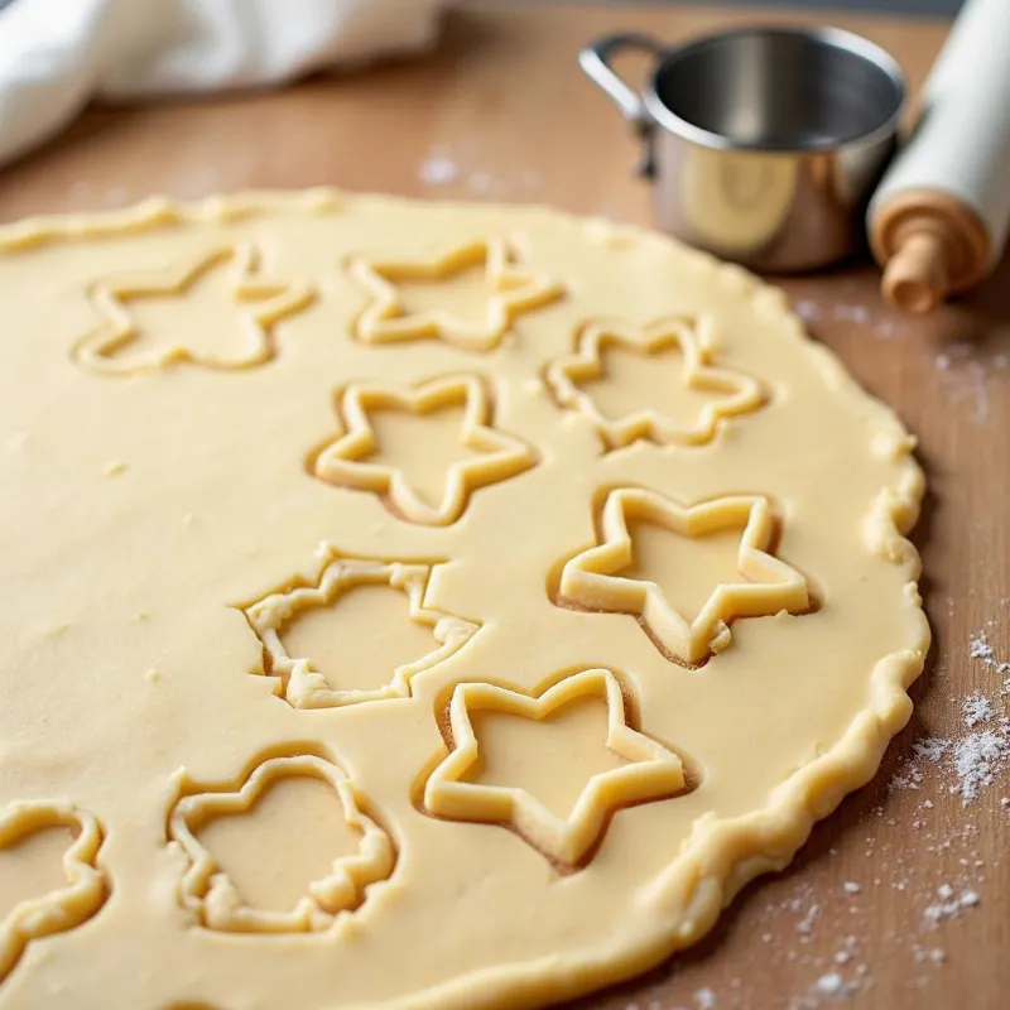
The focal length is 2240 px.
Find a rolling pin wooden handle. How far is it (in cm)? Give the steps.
Pixel: (928, 249)
Opposite edges: (923, 312), (932, 191)
Apparent size = √((932 − 923)² + (312 − 191)²) = 121 px
True size ≈ 3.5 cm
Depth = focal length × true size ÷ apparent size = 2240 × 3.5 ÷ 121 = 64.8 cm
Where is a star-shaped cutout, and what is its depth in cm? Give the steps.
Pixel: (520, 803)
Opposite edges: (434, 770), (682, 770)
Apparent size = 682 − 434 = 248 px
True size ≈ 5.9 cm
Depth = focal length × true size ÷ apparent size = 2240 × 5.9 ÷ 248 = 53.3 cm
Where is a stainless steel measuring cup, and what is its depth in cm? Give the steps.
Pixel: (761, 136)
Opposite edges: (582, 68), (883, 169)
Apparent size = √((883 − 582)² + (169 − 68)²) = 317 px
True size ≈ 9.8 cm
Depth = focal length × true size ÷ apparent size = 2240 × 9.8 ÷ 317 = 69.2 cm
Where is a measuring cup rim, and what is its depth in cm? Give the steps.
Pixel: (778, 148)
Opposite edges: (641, 97), (904, 85)
Apparent size = √((904 − 641)² + (97 − 85)²) = 263 px
True size ≈ 8.0 cm
Depth = focal length × true size ÷ apparent size = 2240 × 8.0 ÷ 263 = 68.1 cm
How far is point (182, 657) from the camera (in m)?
0.56
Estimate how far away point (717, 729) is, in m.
0.54
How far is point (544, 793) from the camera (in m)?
0.54
